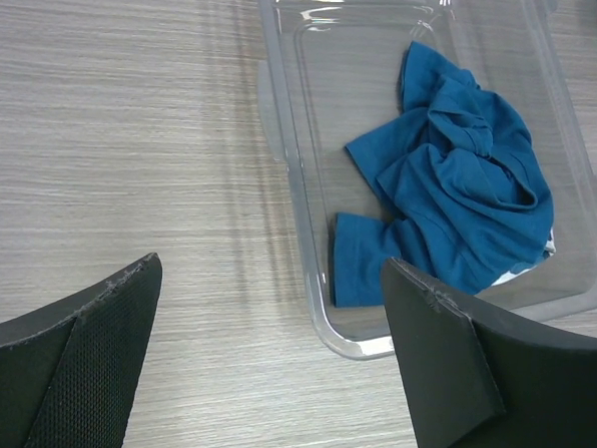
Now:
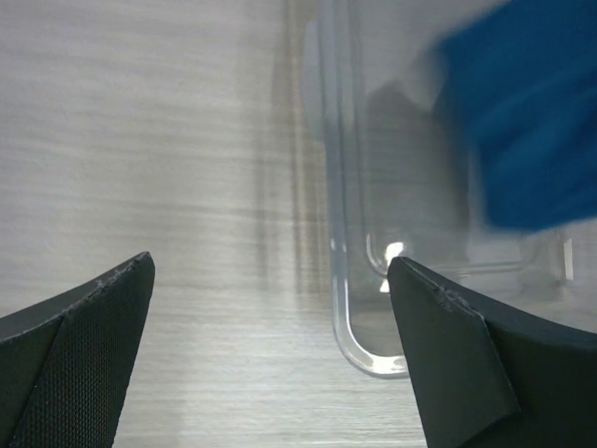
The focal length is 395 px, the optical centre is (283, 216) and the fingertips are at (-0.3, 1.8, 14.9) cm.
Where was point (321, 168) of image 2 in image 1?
[285, 186]
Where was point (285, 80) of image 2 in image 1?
[246, 114]
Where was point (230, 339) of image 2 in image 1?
[220, 351]
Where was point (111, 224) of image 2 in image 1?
[97, 254]
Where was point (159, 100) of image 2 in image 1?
[134, 140]
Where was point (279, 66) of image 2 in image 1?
[240, 102]
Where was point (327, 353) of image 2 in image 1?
[311, 355]
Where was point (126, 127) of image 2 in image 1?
[105, 166]
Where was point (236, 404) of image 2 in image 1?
[232, 414]
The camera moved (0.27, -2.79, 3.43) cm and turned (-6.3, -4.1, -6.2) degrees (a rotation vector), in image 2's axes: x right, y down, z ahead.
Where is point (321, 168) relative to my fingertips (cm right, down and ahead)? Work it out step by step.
Same point in image 1: (285, 186)
Lens distortion: small
Without the rotation = (285, 186) rotated by (6.3, 4.1, 6.2) degrees = (319, 144)
Shift in y = 144 - 168 = -24 px
Pixels from centre = 144 - 216 = -72 px
Depth = (focal length · move down - pixels from centre · move ahead) / shift = (395 · (-2.79) - (-72) · 3.43) / (-24) = (-1102.05 - (-246.96)) / (-24) = -855.09 / (-24) = 35.6 cm
Right of the camera = (x - centre x) · depth / focal length = (321 - 283) · 35.6 / 395 = 3.4 cm
Down from the camera = (y - centre y) · depth / focal length = (168 - 216) · 35.6 / 395 = -4.3 cm
From the fingertips = (right, down, depth) - fingertips = (3.4, -4.3, 35.6) - (-0.3, 1.8, 14.9) = (3.7, -6.1, 20.7) cm
Is that point where the fingertips would close? no
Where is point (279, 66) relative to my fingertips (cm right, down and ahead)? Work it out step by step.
Same point in image 1: (240, 102)
Lens distortion: small
Without the rotation = (240, 102) rotated by (6.3, 4.1, 6.2) degrees = (283, 51)
Shift in y = 51 - 66 = -15 px
Pixels from centre = 51 - 216 = -165 px
Depth = (focal length · move down - pixels from centre · move ahead) / shift = (395 · (-2.79) - (-165) · 3.43) / (-15) = (-1102.05 - (-565.95)) / (-15) = -536.1 / (-15) = 35.7 cm
Right of the camera = (x - centre x) · depth / focal length = (279 - 283) · 35.7 / 395 = -0.4 cm
Down from the camera = (y - centre y) · depth / focal length = (66 - 216) · 35.7 / 395 = -13.6 cm
From the fingertips = (right, down, depth) - fingertips = (-0.4, -13.6, 35.7) - (-0.3, 1.8, 14.9) = (-0.1, -15.4, 20.8) cm
Is that point where the fingertips would close? no
